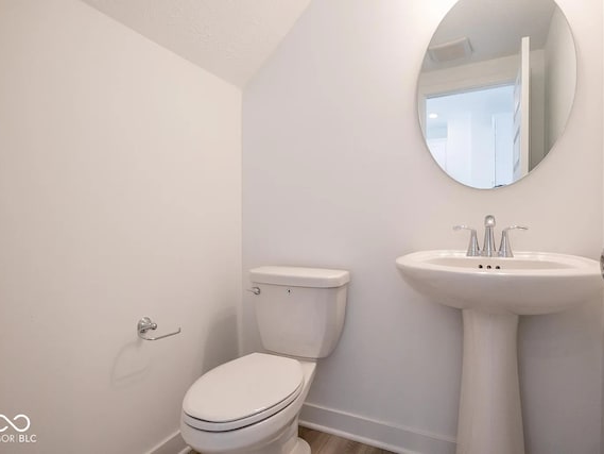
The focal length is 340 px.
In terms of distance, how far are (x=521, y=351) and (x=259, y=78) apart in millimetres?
1652

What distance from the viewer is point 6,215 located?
0.92m

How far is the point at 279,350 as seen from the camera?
1.49 metres

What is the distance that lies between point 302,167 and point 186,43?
70cm

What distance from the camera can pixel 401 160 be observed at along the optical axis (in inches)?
55.9

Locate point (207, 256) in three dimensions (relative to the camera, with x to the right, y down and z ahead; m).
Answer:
(-0.44, 0.14, 1.60)

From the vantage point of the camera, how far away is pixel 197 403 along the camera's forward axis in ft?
3.32

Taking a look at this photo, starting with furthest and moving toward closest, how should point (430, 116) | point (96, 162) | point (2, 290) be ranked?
point (430, 116) > point (96, 162) > point (2, 290)

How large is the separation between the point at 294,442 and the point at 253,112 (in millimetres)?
1508

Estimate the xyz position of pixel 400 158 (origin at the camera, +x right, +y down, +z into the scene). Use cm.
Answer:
(41, -28, 142)

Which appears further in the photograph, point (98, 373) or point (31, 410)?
point (98, 373)

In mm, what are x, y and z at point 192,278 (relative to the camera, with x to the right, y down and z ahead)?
(-479, 223, 1515)

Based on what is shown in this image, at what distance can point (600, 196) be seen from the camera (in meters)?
1.13

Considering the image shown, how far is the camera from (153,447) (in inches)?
52.6

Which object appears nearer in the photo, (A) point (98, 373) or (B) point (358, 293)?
(A) point (98, 373)

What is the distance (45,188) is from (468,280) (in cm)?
121

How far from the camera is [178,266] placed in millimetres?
1445

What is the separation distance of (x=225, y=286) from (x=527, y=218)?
1333 mm

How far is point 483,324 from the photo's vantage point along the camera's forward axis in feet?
3.53

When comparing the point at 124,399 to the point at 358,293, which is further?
the point at 358,293

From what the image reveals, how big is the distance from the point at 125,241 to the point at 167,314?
35 centimetres

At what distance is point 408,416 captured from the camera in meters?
1.42

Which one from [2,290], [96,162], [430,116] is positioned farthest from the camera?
[430,116]
